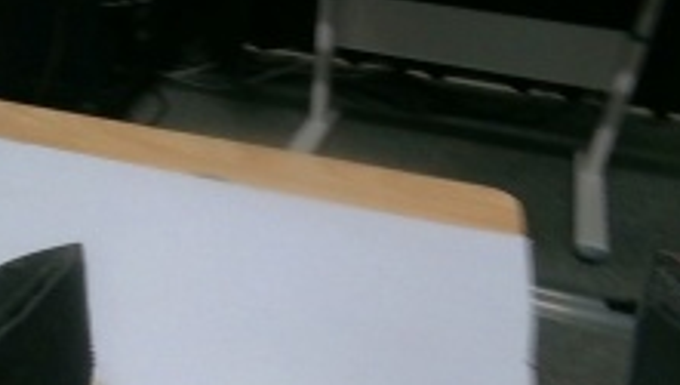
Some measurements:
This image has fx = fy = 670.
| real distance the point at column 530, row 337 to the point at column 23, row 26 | 1.49m. |
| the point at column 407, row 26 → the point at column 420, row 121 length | 0.38m. |
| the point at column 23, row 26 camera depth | 1.53m. |
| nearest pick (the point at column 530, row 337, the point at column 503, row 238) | The point at column 530, row 337. |
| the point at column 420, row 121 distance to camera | 2.11m. |
